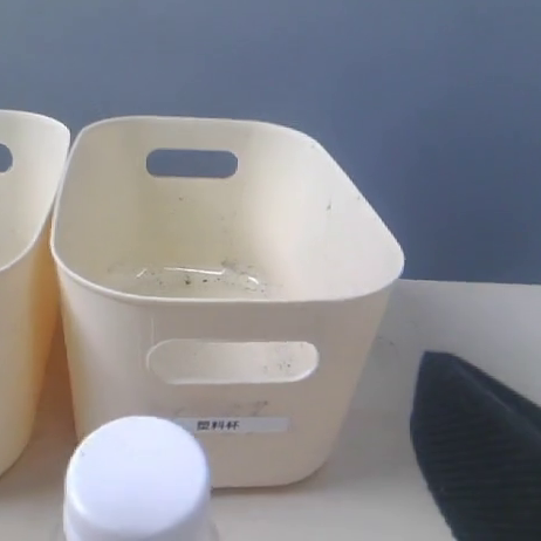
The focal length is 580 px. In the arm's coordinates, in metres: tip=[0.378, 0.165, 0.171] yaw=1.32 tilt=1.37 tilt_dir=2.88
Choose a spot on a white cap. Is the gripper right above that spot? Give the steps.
White cap: pixel (137, 477)
Going straight down, the gripper lands at: (178, 519)
Gap right in the image ≈ -0.011 m
Gap up in the image ≈ 0.012 m
Image right, in the arm's axes = (cos(yaw), sin(yaw)) = (cos(1.32), sin(1.32)) = (0.248, 0.969)
Image up, in the arm's axes = (-sin(yaw), cos(yaw)) = (-0.969, 0.248)
Move = gap right × image right + gap up × image up = -0.011 × (0.248, 0.969) + 0.012 × (-0.969, 0.248) = (-0.014, -0.008) m
New position = tip + move = (0.378, 0.165) + (-0.014, -0.008) = (0.364, 0.157) m
Distance to move = √((-0.014)² + (-0.008)²) = 0.016 m
Lined up (within 0.02 m)? 0.016 < 0.02, so yes
